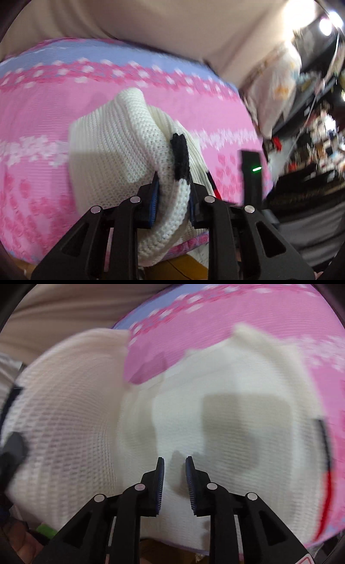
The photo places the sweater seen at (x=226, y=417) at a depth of 12 centimetres.
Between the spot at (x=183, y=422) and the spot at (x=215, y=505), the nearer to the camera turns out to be the spot at (x=215, y=505).
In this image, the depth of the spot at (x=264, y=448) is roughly 10 centimetres.
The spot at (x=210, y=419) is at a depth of 13 centimetres.
